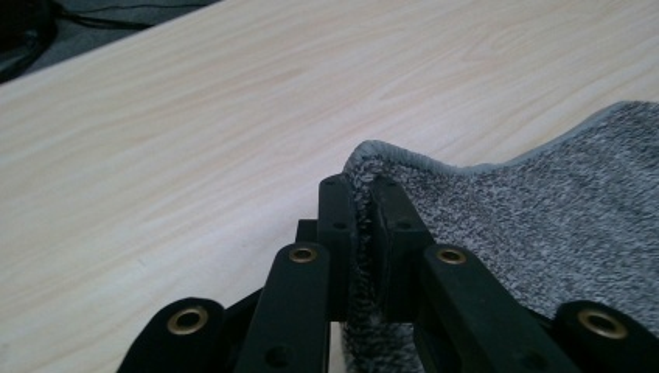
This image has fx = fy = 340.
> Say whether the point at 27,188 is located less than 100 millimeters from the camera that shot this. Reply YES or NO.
NO
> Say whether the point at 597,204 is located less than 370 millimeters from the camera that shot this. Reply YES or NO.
YES
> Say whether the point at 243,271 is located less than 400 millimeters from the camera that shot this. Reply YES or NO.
YES
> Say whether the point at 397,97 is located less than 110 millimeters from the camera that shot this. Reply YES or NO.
NO
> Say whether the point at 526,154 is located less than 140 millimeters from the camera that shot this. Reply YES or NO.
NO
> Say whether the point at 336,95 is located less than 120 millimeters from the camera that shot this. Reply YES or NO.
NO
